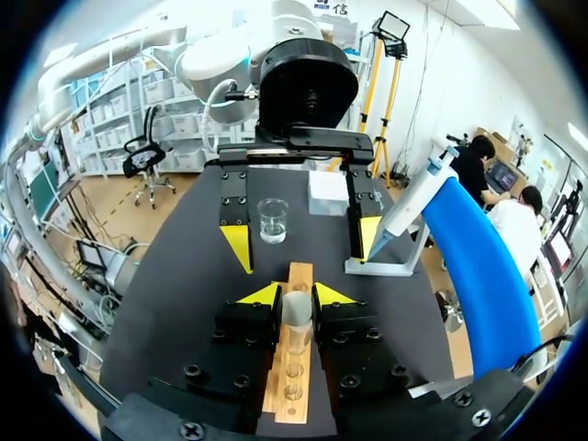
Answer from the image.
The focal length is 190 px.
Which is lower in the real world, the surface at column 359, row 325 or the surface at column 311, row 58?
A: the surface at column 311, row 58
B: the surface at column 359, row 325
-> B
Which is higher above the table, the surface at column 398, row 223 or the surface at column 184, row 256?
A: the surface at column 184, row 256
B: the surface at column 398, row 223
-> B
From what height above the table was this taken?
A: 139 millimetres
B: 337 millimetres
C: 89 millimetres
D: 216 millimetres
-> B
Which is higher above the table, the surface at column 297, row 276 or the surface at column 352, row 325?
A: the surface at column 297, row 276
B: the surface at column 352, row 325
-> B
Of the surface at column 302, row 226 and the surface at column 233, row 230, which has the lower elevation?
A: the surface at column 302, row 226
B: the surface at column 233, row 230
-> A
